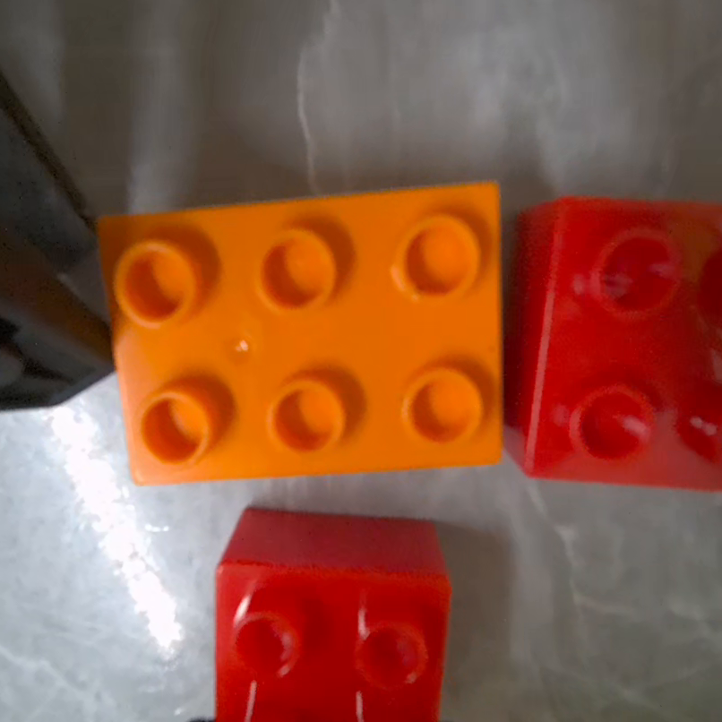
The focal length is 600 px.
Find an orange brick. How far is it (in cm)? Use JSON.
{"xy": [308, 322], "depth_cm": 7.3}
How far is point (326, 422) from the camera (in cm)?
7.5
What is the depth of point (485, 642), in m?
0.102
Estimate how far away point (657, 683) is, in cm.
10.2
